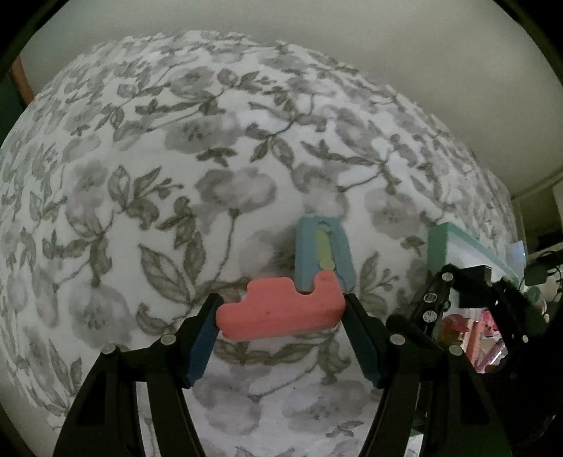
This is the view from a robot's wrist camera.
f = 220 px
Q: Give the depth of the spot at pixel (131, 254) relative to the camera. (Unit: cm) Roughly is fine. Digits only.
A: 14
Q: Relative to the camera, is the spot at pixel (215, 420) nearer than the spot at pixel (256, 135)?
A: yes
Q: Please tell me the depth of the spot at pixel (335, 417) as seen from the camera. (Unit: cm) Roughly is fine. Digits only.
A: 14
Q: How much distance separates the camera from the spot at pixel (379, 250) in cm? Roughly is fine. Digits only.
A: 19
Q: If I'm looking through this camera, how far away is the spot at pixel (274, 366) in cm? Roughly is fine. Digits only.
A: 14
